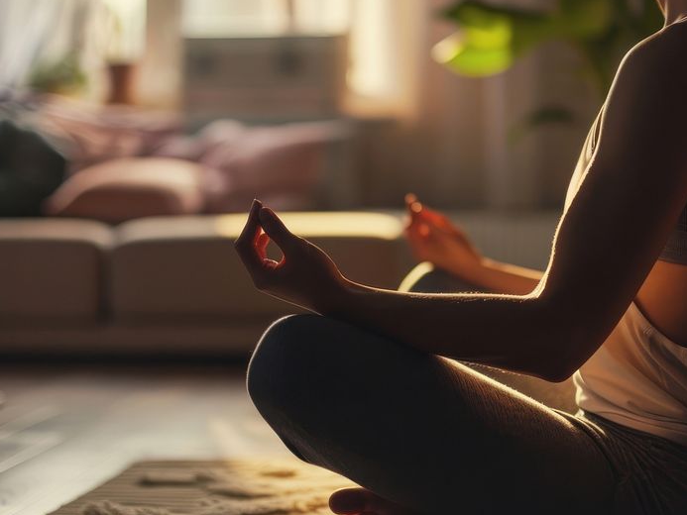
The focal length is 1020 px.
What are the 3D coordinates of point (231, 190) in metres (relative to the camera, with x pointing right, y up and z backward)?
(-0.35, 0.21, -3.19)

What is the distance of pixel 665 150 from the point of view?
809 millimetres

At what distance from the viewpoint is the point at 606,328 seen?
2.70 ft

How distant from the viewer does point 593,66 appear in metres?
3.29

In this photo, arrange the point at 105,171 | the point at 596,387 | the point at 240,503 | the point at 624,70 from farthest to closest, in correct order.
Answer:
the point at 105,171, the point at 240,503, the point at 596,387, the point at 624,70

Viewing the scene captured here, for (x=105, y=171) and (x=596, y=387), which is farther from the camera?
(x=105, y=171)

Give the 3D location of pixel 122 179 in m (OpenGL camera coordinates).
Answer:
(-0.66, 0.23, -3.09)

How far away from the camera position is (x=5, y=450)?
5.96 feet

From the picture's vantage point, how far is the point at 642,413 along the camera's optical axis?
0.98 m

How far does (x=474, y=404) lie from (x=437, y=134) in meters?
3.30

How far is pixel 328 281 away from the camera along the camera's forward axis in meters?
0.88

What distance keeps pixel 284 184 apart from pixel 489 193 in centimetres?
118

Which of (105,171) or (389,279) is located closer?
(389,279)

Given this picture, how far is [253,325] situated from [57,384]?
53cm

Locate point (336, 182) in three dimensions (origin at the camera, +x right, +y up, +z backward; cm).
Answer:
(-2, 24, -331)

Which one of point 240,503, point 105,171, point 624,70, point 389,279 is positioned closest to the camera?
point 624,70

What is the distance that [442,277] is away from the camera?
127 centimetres

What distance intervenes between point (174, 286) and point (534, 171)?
1.78m

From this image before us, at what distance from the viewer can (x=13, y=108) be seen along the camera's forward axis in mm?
3501

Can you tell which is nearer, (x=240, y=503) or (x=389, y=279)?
(x=240, y=503)

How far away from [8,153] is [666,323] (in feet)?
8.95

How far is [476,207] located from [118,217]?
5.31ft

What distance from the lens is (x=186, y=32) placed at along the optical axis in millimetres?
4216
